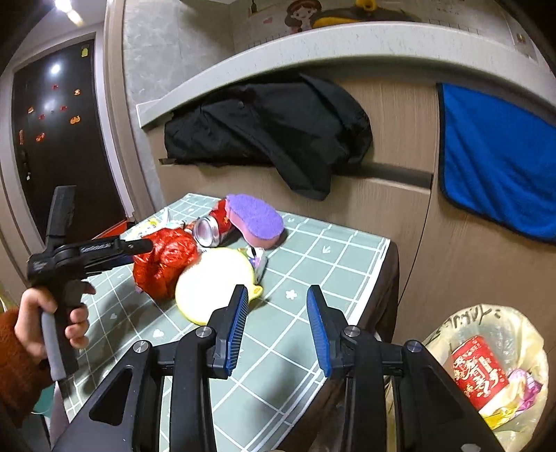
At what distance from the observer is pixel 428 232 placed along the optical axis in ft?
0.89

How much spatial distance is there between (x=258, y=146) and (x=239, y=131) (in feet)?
0.18

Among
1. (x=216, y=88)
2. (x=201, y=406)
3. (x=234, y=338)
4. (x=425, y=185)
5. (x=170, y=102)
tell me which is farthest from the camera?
(x=170, y=102)

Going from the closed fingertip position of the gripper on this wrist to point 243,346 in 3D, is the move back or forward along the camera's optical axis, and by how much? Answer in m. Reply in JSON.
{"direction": "forward", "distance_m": 0.073}

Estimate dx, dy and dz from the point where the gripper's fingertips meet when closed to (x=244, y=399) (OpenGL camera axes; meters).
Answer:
(-0.030, -0.112, -0.022)

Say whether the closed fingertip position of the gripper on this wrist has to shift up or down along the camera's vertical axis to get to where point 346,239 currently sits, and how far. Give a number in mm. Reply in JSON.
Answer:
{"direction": "up", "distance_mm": 30}

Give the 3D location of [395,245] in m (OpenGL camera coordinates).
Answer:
(0.195, -0.016, -0.314)

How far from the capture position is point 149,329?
22.4 centimetres

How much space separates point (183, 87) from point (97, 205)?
195.6 centimetres

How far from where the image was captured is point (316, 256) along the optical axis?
1.025ft

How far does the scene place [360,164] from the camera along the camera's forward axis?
29.9cm

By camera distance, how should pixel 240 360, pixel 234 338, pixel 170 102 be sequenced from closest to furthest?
1. pixel 234 338
2. pixel 240 360
3. pixel 170 102

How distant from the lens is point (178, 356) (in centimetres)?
6.1

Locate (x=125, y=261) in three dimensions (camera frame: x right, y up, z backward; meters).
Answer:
(-0.230, -0.039, -0.264)

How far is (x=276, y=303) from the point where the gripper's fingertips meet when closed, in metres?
0.13

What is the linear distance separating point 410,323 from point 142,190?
101.6cm

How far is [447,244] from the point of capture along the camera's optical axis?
0.26 metres

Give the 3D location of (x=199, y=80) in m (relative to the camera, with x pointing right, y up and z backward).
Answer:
(-0.176, 0.354, -0.368)

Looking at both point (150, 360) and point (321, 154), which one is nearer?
point (150, 360)

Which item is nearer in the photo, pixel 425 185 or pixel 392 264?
pixel 425 185

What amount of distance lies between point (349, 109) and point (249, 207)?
0.22 meters

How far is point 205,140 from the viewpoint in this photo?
1.500 ft

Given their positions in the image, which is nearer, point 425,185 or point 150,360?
point 150,360

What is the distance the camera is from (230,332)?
0.259 feet

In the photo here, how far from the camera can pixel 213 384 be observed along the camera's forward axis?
0.544ft

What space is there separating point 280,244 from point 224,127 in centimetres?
27.1

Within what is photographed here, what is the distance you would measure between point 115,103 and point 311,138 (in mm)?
817
